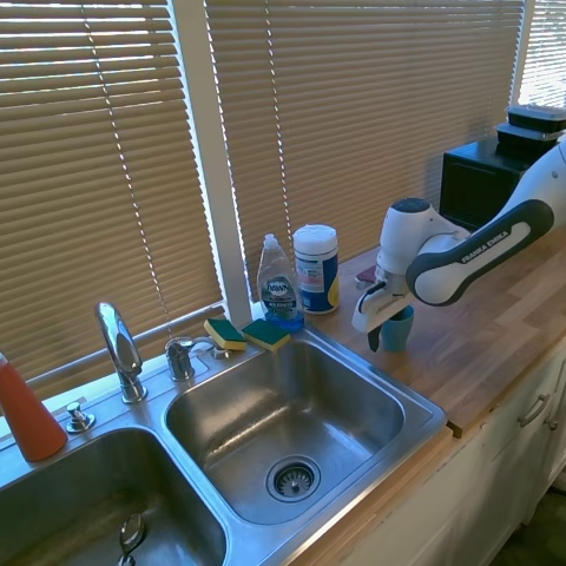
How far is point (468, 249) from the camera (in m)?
0.739
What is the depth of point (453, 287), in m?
0.770
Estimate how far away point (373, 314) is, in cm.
91.5
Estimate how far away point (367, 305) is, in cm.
90.1
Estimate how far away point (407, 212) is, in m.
0.830
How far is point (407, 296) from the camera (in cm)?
99.4
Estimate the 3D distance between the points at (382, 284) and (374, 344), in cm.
16.5
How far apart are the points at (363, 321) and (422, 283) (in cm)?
18.0
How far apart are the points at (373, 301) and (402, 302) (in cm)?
11.1
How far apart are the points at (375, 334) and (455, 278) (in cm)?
28.2
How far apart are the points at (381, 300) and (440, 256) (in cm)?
18.7
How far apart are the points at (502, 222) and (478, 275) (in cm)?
9.4
